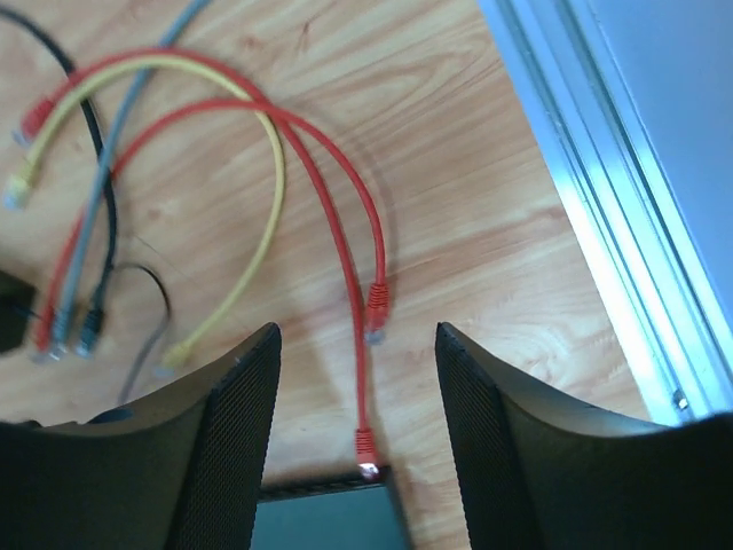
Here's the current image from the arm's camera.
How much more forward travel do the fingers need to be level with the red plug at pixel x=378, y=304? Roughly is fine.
approximately 9 centimeters
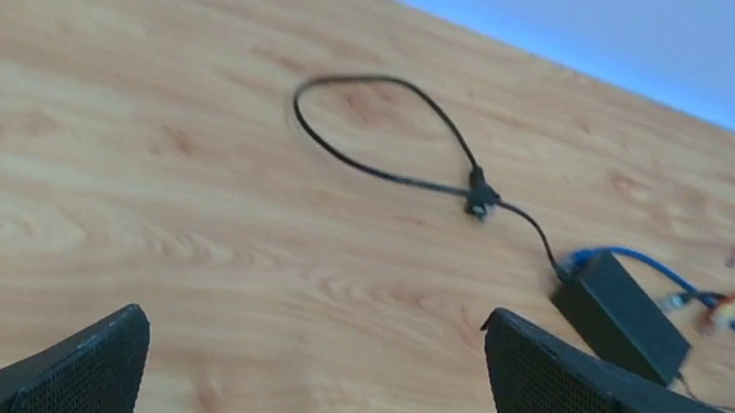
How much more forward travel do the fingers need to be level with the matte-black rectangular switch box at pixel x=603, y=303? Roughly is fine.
approximately 18 centimeters
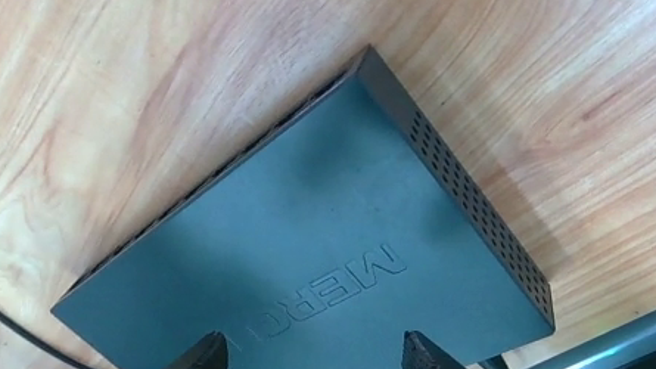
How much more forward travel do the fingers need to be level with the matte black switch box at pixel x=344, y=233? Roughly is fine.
approximately 4 centimeters
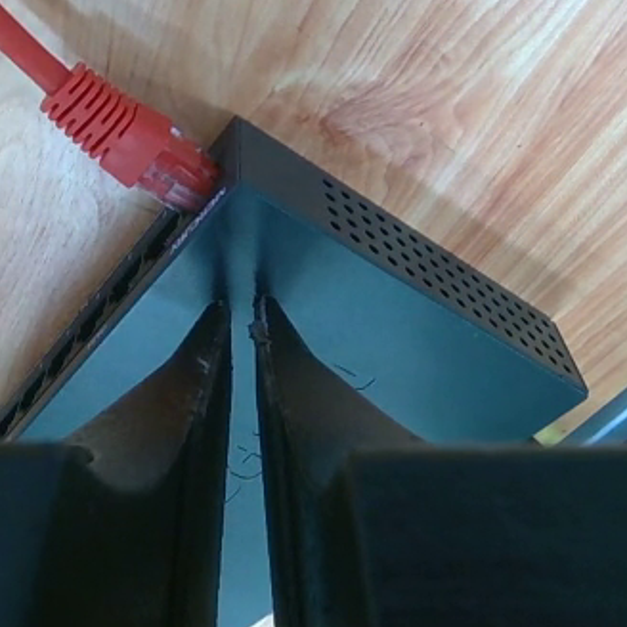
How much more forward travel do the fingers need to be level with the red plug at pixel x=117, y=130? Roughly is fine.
approximately 2 centimeters
